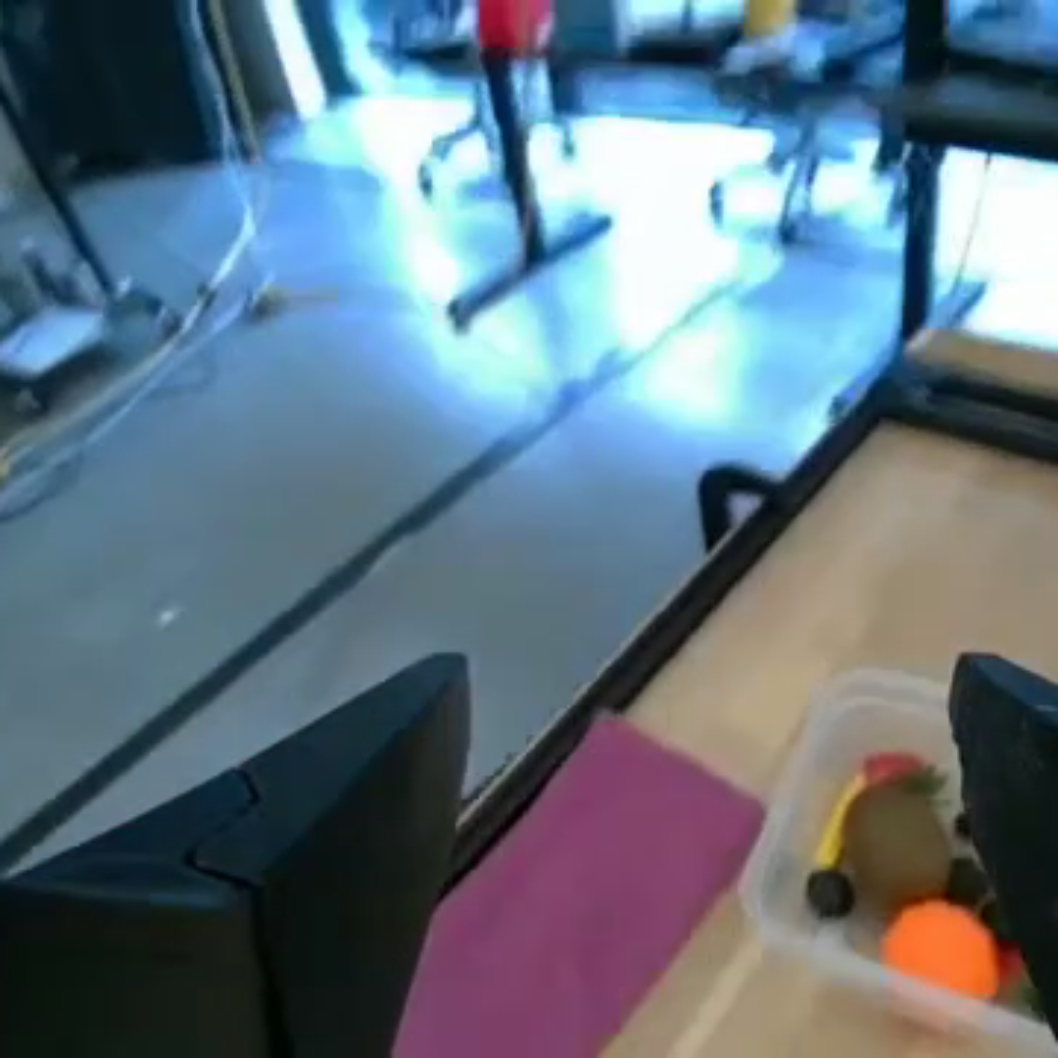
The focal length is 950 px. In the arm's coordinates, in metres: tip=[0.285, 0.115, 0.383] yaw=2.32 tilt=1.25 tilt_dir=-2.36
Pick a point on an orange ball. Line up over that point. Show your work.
Orange ball: at (936, 941)
Spot straight below the gripper: below the image
Error right in the image ≈ 0.090 m
Error up in the image ≈ 0.153 m
Image right, in the arm's axes = (cos(yaw), sin(yaw)) = (cos(2.32), sin(2.32)) = (-0.681, 0.732)
Image up, in the arm's axes = (-sin(yaw), cos(yaw)) = (-0.732, -0.681)
Move = error right * image right + error up * image up = 0.090 * (-0.681, 0.732) + 0.153 * (-0.732, -0.681) = (-0.173, -0.038) m
Goal = tip + move = (0.285, 0.115) + (-0.173, -0.038) = (0.112, 0.077) m
Length of the move = sqrt((-0.173)^2 + (-0.038)^2) = 0.177 m
Lined up before the move (within 0.02 m)? 0.177 >= 0.02, so no
